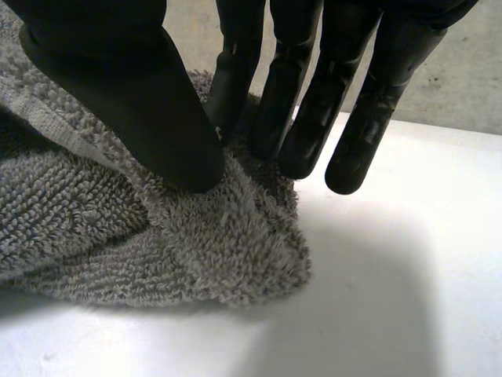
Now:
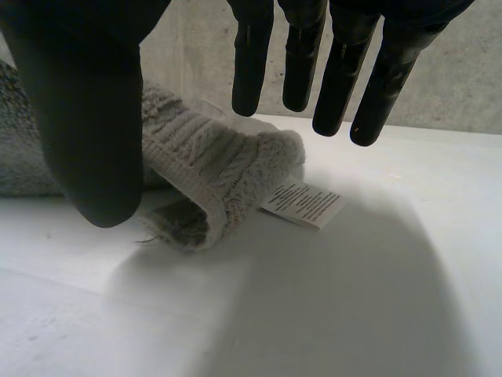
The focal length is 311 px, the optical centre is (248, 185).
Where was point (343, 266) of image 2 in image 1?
out of view
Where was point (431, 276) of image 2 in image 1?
out of view
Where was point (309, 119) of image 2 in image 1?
[463, 131]
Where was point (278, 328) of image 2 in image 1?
out of view
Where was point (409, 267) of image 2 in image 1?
out of view
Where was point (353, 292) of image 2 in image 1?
out of view
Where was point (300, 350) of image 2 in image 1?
out of view
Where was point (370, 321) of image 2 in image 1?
out of view
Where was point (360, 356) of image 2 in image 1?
out of view
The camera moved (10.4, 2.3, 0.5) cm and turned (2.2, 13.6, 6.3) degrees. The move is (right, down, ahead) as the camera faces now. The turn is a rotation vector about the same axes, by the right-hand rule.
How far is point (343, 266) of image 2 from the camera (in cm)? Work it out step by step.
Match in image 1: out of view, so can't triangulate
Depth ≈ 23.9 cm
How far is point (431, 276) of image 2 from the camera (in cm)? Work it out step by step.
Match in image 1: out of view, so can't triangulate
Depth ≈ 23.1 cm
